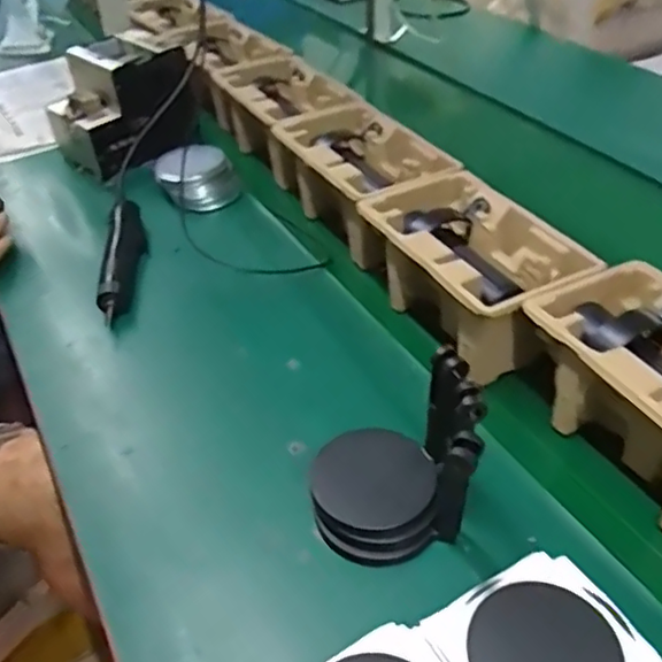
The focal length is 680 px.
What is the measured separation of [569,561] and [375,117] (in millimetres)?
597

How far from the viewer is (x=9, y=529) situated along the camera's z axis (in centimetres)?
70.5

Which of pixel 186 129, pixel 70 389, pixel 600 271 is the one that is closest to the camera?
pixel 600 271

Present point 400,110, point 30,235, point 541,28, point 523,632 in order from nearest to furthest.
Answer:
1. point 523,632
2. point 30,235
3. point 541,28
4. point 400,110

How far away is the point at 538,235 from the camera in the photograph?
0.676 metres

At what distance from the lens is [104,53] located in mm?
1012

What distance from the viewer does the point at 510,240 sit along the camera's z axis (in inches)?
27.07

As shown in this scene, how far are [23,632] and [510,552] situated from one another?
98.9 centimetres

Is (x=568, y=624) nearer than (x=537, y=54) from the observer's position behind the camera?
Yes

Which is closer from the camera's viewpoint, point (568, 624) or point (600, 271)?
point (568, 624)

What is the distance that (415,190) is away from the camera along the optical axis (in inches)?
29.00

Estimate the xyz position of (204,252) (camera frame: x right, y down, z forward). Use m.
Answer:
(-0.152, -0.094, 0.813)

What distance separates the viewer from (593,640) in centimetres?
43.2

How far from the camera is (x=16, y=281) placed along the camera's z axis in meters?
0.814

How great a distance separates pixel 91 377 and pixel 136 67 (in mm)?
499

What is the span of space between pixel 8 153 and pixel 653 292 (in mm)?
949

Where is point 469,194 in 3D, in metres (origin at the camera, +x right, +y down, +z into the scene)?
(0.151, -0.149, 0.739)

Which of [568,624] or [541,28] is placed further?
[541,28]

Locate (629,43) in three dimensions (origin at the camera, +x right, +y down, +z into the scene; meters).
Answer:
(1.032, -0.996, 2.341)

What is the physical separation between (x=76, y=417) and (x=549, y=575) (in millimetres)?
443

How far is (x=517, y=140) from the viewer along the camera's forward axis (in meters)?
1.588

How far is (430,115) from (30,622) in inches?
53.55

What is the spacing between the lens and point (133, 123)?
3.185ft
